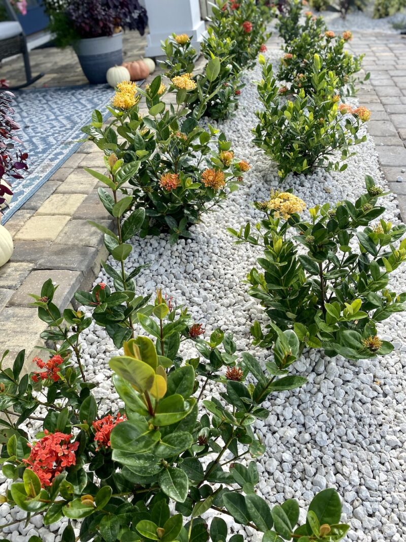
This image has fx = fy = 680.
| depth at the spot at column 2, row 295 (m) | 1.74 |
| depth at the young ixora plant seen at column 163, row 163 (m) | 1.94 |
| depth at the gray paver stone seen at column 67, row 257 (m) | 1.84 |
| depth at the plant stem seen at column 122, row 267 (m) | 1.35 |
| depth at the yellow ixora flower cluster seen at column 283, row 204 (m) | 1.53 |
| depth at the spot at column 347, row 429 (m) | 1.50 |
| the spot at column 77, row 183 camera distance (m) | 2.25 |
| Distance (the young ixora plant seen at column 163, row 163, the yellow ixora flower cluster seen at column 283, row 204) (m) | 0.53 |
